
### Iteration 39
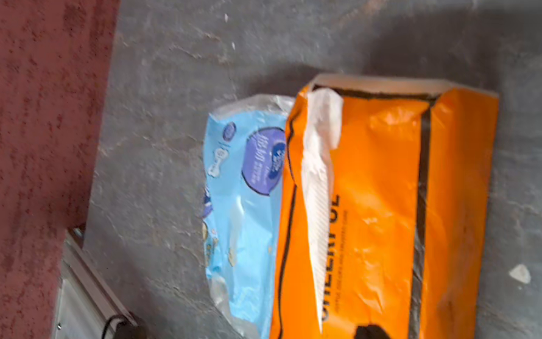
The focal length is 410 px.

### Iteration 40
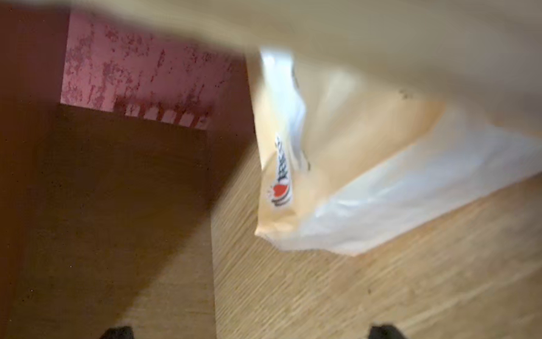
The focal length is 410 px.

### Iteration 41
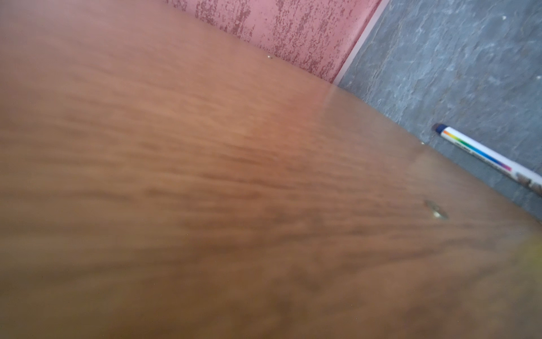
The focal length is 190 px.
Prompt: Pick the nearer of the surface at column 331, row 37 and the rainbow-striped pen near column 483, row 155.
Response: the rainbow-striped pen near column 483, row 155

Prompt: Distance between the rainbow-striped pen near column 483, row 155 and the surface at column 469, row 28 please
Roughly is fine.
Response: 13 cm

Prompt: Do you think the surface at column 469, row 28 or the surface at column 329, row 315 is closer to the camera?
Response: the surface at column 329, row 315

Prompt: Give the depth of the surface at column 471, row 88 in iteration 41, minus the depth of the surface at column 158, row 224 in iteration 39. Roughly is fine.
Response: -28 cm

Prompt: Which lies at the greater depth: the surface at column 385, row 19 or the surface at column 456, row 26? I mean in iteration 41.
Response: the surface at column 385, row 19

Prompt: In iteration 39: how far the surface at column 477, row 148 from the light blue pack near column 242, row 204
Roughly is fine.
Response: 16 cm

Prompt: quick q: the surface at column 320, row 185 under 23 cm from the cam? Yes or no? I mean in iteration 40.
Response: yes

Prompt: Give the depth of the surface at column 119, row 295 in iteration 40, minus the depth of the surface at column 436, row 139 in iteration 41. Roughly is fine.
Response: 10 cm

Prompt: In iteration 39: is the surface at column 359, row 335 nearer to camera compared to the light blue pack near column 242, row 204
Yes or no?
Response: yes

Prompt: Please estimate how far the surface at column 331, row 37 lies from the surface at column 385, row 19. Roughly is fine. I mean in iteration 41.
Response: 8 cm

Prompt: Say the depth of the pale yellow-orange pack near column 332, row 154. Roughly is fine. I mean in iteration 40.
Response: 12 cm

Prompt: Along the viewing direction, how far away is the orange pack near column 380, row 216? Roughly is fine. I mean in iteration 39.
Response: 19 cm

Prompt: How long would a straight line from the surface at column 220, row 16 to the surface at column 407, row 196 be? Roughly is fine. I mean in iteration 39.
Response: 27 cm

